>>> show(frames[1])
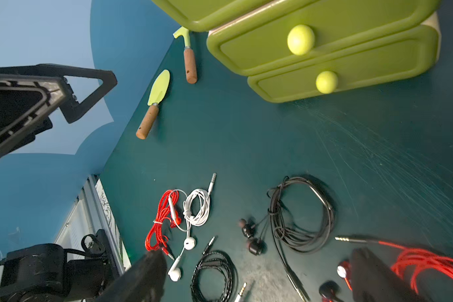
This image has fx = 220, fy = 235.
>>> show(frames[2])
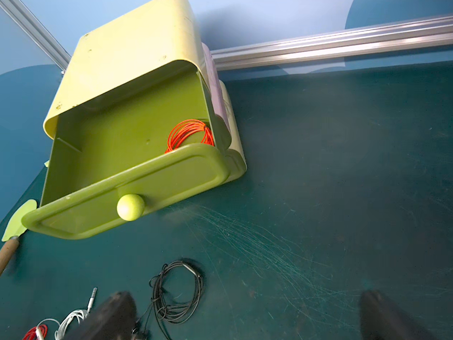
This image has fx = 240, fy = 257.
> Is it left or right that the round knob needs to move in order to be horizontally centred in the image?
right
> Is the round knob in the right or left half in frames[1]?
right
